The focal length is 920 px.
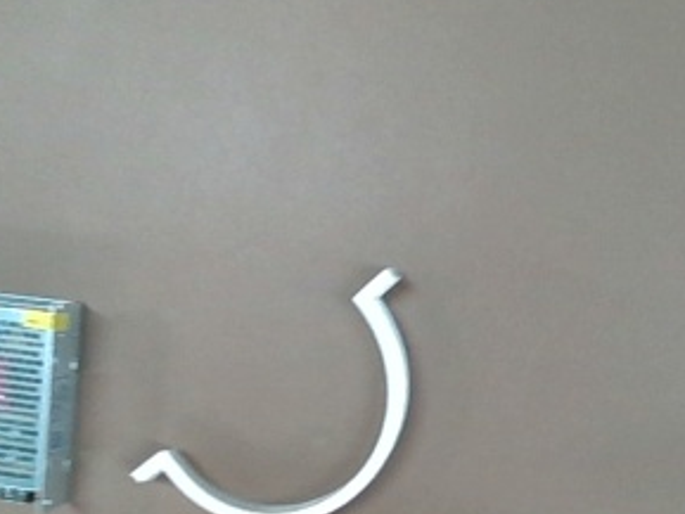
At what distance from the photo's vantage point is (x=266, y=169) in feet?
1.837

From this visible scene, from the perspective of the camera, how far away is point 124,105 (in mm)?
578

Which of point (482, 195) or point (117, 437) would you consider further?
point (117, 437)

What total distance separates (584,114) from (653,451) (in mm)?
195

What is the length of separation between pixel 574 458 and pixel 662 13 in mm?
254

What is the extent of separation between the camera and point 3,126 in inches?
23.33

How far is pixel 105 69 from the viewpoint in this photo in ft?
1.905

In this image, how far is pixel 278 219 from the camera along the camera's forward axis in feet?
1.829

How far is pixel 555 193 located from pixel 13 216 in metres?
0.336

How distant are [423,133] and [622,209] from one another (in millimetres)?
121

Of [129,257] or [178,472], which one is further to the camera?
[129,257]

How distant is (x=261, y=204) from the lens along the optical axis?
560 mm

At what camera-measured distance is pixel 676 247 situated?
20.26 inches

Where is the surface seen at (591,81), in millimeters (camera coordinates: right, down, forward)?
(140, -97, 526)

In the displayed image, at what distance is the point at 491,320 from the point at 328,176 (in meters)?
0.129

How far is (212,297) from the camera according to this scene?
1.851ft

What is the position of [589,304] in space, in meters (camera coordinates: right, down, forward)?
(0.141, 0.028, 0.522)

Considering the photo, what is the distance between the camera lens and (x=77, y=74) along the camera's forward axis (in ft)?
1.916

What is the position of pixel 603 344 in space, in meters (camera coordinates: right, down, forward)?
(0.149, 0.050, 0.520)

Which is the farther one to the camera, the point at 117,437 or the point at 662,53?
the point at 117,437

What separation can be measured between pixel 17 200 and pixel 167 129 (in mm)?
109
